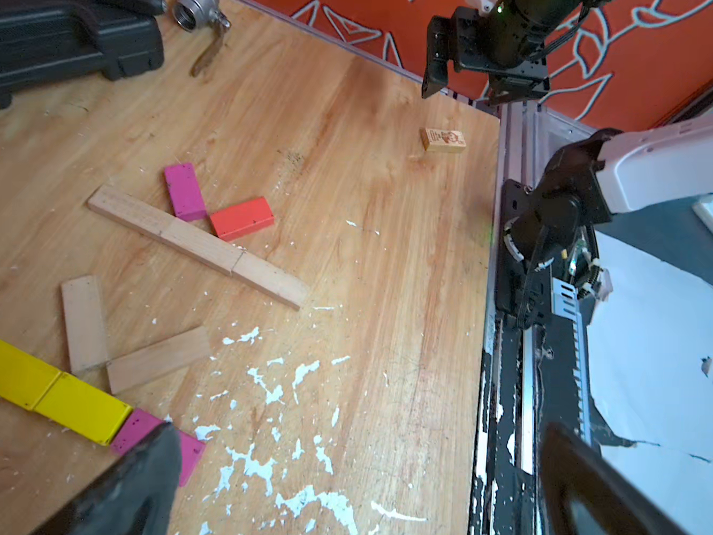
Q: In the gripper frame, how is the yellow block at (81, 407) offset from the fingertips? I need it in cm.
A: 21.1 centimeters to the left / 14.4 centimeters down / 12.5 centimeters forward
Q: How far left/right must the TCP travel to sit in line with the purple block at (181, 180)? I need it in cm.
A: 19.0 centimeters to the left
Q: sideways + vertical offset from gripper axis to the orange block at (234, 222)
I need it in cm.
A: 13.1 centimeters to the left / 7.1 centimeters down
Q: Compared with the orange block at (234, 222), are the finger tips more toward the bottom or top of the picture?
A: bottom
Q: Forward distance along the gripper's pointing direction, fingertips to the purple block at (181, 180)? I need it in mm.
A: 303 millimeters
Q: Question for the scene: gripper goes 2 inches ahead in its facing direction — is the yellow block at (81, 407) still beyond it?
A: yes
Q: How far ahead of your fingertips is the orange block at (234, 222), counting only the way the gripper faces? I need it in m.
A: 0.279 meters
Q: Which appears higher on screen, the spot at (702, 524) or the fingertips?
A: the fingertips
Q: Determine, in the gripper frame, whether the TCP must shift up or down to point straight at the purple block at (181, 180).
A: down
